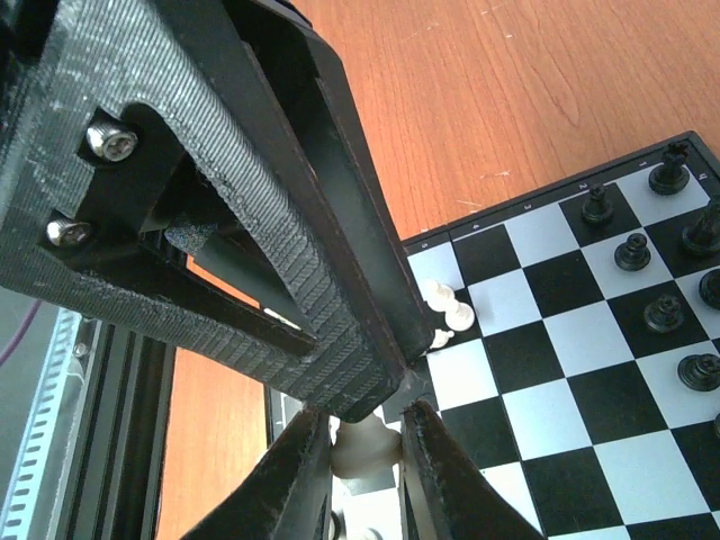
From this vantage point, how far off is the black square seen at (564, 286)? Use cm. roughly 23.1 cm
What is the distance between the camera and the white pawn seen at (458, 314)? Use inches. roughly 9.4 in
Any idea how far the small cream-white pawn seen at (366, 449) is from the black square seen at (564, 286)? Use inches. roughly 7.2 in
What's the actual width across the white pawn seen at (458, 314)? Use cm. roughly 1.5 cm
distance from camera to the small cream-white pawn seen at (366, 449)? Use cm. roughly 8.6 cm
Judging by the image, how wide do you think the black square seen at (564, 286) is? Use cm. roughly 3.0 cm
